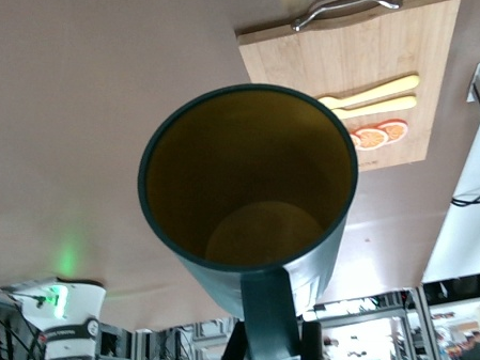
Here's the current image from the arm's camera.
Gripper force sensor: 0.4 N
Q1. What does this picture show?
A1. It shows an empty-looking mug held up close to the camera, with a work surface and various items behind it.

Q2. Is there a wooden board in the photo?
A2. Yes, there is.

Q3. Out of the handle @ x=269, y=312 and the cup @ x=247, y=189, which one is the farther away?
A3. Farther: the cup

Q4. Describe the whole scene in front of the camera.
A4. A dark green mug with a brownish-yellow interior is held close to the camera above a plain greyish surface. Behind it is a wooden board with a metal handle, carrying two yellow utensils and some orange citrus slices. Part of a white device with a glowing green light is at the lower left, and metal shelving or framing is visible along the bottom.

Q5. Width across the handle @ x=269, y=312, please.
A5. It's about 1.7 centimeters across.

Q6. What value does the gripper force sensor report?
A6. 0.4 N

